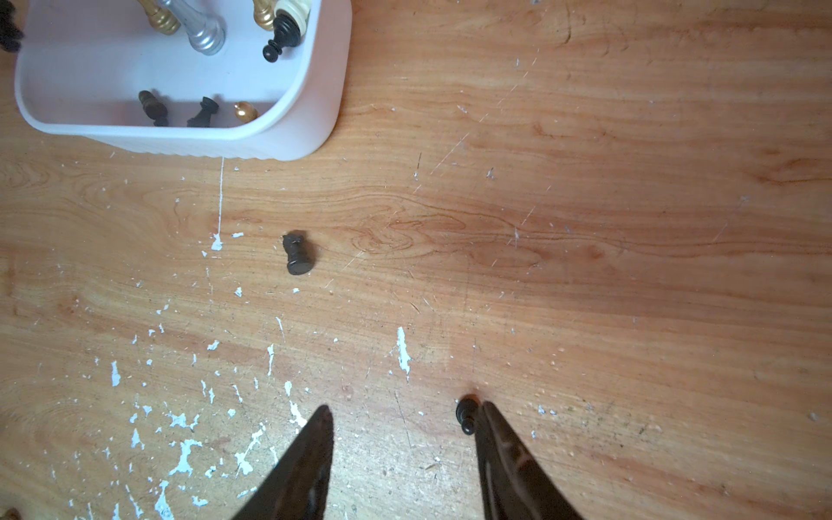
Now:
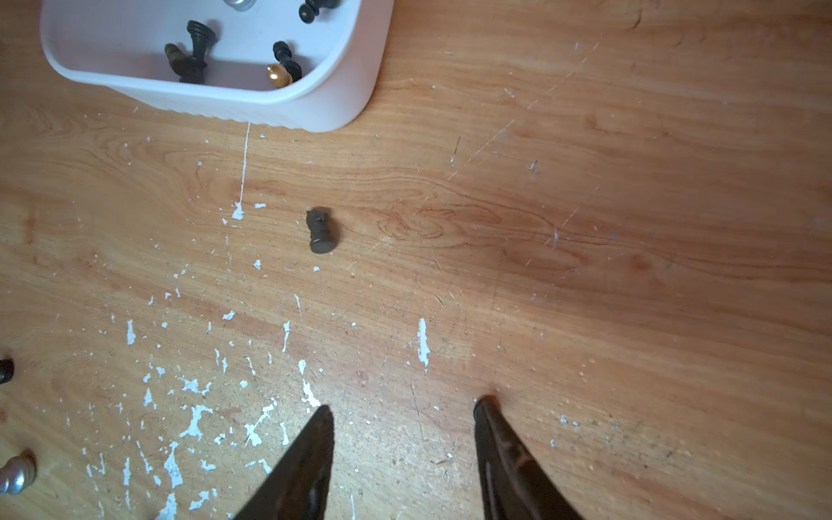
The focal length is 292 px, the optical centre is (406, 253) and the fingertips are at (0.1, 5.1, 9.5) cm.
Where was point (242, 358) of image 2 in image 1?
[228, 386]
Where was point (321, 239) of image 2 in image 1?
[297, 261]
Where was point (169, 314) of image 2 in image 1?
[154, 351]
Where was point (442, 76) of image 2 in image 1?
[400, 99]
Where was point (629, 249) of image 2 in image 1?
[583, 241]
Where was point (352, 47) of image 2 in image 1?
[311, 80]
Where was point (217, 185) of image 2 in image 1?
[195, 219]
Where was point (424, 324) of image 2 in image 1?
[402, 332]
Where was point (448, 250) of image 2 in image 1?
[419, 259]
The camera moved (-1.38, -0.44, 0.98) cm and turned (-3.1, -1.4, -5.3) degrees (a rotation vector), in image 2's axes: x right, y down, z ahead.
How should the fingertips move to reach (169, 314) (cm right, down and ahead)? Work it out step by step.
Same point in image 1: (154, 351)
Lens distortion: small
With the camera's turn undone = (154, 351) rotated by (3.1, 1.4, 5.3) degrees = (163, 310)
Shift in x = 163 − 169 = -6 px, too small to triangulate
Depth by eye ≈ 24.3 cm
Right of the camera ≈ -19.7 cm
Down from the camera ≈ 4.8 cm
From the fingertips = (right, down, depth) − fingertips = (-19.7, 4.8, 24.3) − (0.1, 5.1, 9.5) = (-19.8, -0.3, 14.8) cm
If I closed now, would that point be between the fingertips? no
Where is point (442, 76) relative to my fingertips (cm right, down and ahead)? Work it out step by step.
Same point in image 1: (400, 99)
Lens distortion: small
With the camera's turn undone = (400, 99) rotated by (3.1, 1.4, 5.3) degrees = (422, 79)
Shift in x = 422 − 442 = -20 px
Pixels from centre = 422 − 406 = 16 px
Depth = (focal length × move right − pixels from centre × move ahead) ÷ shift = (292 × (-1.38) − 16 × 0.98) ÷ (-20) = (-402.96 − 15.68) ÷ (-20) = -418.64 ÷ (-20) = 20.9 cm
Right of the camera ≈ 2.6 cm
Down from the camera ≈ -11.8 cm
From the fingertips = (right, down, depth) − fingertips = (2.6, -11.8, 20.9) − (0.1, 5.1, 9.5) = (2.5, -16.9, 11.4) cm
If I closed now, would that point be between the fingertips? no
